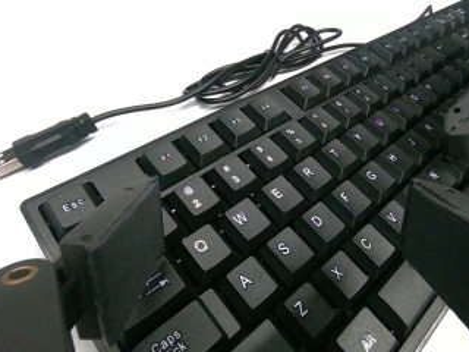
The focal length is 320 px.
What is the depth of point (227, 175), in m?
0.13
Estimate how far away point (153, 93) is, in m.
0.18
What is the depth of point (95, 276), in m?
0.06
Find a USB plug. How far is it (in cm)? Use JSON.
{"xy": [40, 145], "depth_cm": 13.9}
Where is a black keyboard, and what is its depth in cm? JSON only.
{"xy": [286, 276], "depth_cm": 11.3}
